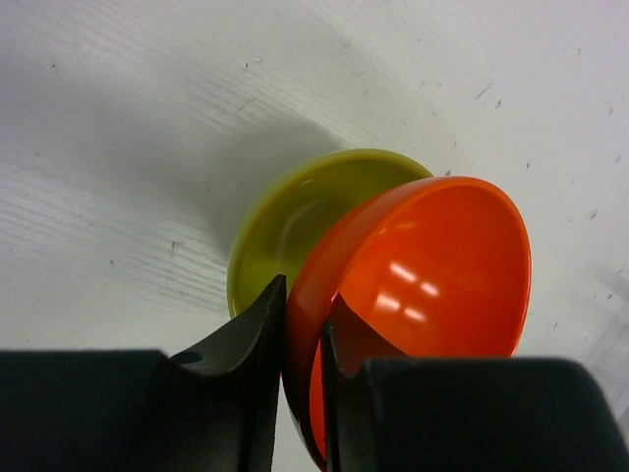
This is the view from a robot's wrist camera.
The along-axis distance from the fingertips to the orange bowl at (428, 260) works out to 3 centimetres.
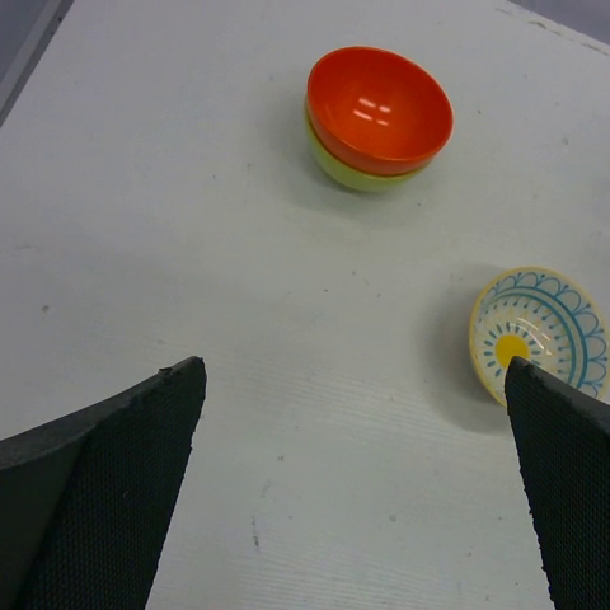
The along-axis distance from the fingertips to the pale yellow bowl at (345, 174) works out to 25 centimetres.
